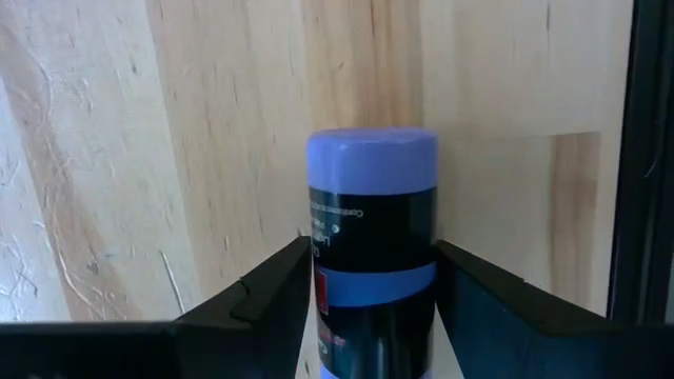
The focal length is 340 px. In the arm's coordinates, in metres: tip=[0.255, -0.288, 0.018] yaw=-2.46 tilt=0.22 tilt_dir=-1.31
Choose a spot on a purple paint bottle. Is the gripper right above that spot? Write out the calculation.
Purple paint bottle: pixel (371, 211)
Spot straight below the gripper: (371, 252)
Gap right in the picture ≈ -0.004 m
Gap up in the picture ≈ 0.019 m
Picture right, in the arm's axes = (cos(yaw), sin(yaw)) = (cos(-2.46), sin(-2.46)) = (-0.777, -0.630)
Picture up, in the arm's axes = (-sin(yaw), cos(yaw)) = (0.630, -0.777)
Move = gap right × picture right + gap up × picture up = -0.004 × (-0.777, -0.630) + 0.019 × (0.630, -0.777) = (0.015, -0.012) m
Target = tip + move = (0.255, -0.288) + (0.015, -0.012) = (0.270, -0.300) m
Distance to move = √(0.015² + (-0.012)²) = 0.019 m
Lined up (within 0.02 m)? 0.019 < 0.02, so yes
